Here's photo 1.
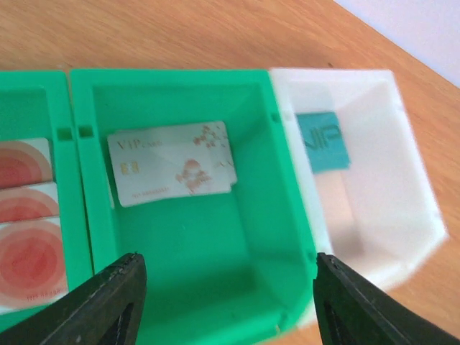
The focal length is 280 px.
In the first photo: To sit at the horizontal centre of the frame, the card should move right.
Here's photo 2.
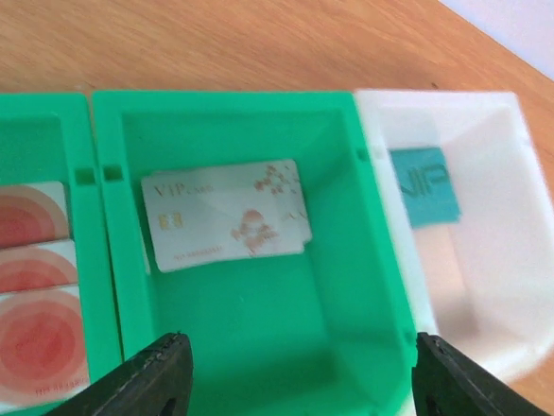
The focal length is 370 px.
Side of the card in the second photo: left.
